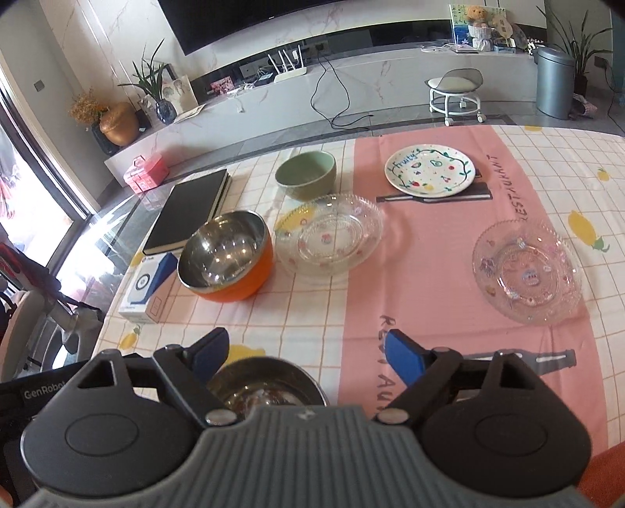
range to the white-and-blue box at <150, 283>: 40.5cm
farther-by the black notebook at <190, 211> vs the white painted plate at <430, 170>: 9.4cm
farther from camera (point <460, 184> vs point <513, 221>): Point <460, 184>
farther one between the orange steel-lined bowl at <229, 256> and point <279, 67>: Point <279, 67>
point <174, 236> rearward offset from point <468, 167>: 8.7cm
